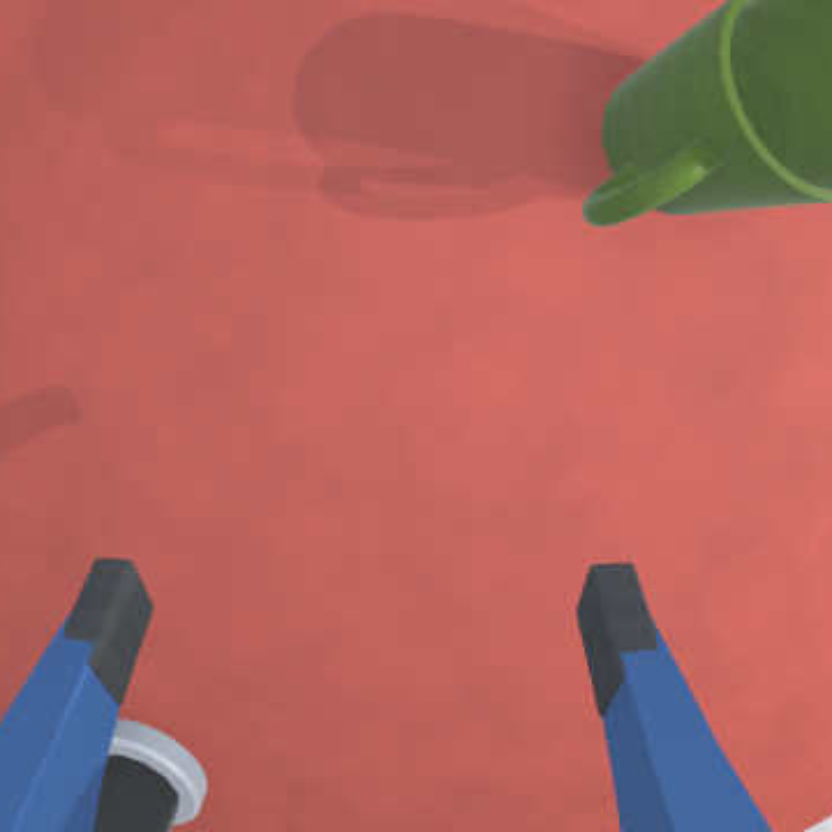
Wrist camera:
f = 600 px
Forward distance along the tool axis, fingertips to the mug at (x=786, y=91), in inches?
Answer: Something like 5.6 in.
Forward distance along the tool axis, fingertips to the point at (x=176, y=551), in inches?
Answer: Something like 5.0 in.
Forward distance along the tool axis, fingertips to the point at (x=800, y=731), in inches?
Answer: Something like 2.7 in.
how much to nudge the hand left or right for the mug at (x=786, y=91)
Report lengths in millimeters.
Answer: Looks like 153 mm to the right.
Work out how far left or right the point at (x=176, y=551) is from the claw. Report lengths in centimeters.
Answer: About 10.9 cm to the left.
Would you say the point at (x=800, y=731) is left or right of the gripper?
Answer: Going by the photo, right.
